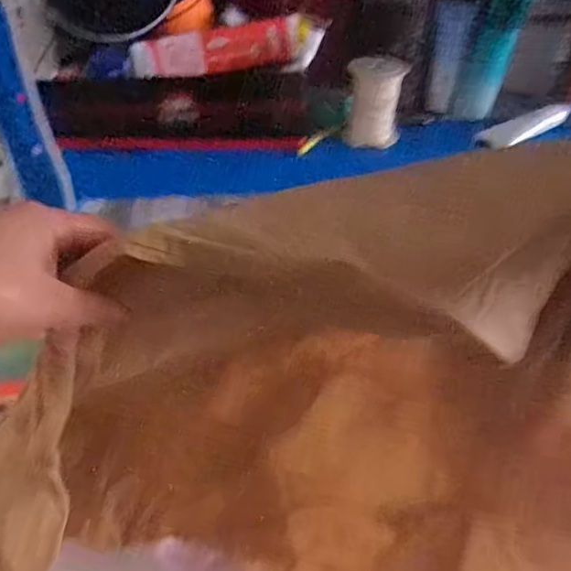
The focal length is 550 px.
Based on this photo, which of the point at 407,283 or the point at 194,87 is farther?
the point at 194,87

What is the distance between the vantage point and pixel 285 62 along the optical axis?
0.60 meters

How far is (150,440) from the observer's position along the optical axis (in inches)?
24.61

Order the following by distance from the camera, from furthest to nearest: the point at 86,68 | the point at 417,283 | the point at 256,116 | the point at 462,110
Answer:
the point at 462,110 > the point at 256,116 > the point at 86,68 > the point at 417,283

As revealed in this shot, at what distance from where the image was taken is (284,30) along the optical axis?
598mm

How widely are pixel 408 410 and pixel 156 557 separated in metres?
1.03

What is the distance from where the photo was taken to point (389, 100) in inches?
25.38

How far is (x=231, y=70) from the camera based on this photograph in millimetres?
610

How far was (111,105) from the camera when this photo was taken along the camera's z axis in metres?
0.61

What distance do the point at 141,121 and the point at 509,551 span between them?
556 millimetres

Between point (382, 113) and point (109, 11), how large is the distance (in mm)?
320

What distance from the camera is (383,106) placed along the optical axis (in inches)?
25.47

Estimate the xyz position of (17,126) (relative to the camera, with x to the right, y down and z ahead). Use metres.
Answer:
(-0.283, -0.168, 0.584)

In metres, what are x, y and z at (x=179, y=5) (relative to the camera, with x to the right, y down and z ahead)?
(-0.117, -0.311, 0.613)

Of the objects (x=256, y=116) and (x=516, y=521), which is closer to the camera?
(x=516, y=521)

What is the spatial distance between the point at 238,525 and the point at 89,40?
55.1 centimetres

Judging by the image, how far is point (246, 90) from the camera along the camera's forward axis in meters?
0.63

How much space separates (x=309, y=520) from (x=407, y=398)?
22.0 centimetres

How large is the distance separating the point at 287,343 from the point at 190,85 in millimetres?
322

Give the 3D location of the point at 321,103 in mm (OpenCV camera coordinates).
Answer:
(46, -229, 697)

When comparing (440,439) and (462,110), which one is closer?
(440,439)

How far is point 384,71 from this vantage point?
62.9 centimetres

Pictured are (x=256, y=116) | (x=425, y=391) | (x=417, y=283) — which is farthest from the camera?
(x=256, y=116)
